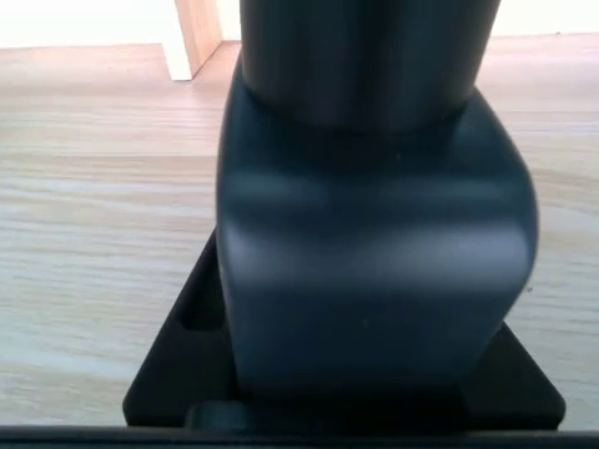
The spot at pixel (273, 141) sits 2.1 inches from the camera.
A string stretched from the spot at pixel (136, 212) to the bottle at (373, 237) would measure 8.1 inches.
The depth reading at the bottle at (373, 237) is 1.9 inches.
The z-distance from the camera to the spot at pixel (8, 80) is 15.0 inches.
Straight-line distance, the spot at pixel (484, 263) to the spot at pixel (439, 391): 1.2 inches.
